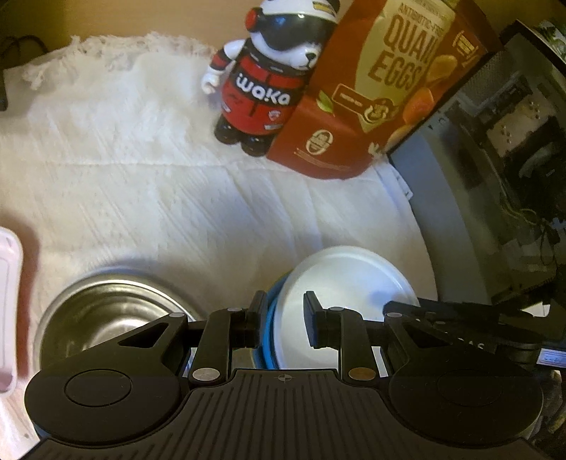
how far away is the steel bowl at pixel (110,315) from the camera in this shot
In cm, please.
Somewhere near 20.5 cm.
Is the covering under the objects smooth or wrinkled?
Slightly wrinkled
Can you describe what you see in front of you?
A pale, slightly wrinkled covering is spread out below me, with a metal bowl on the left and a white bowl by my gripper, next to something blue. Toward the top are a red, black and white figure and a brown and orange package. A grey container with dark and clear items is on the right, and part of a pink object shows at the left edge.
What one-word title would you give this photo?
Bowls
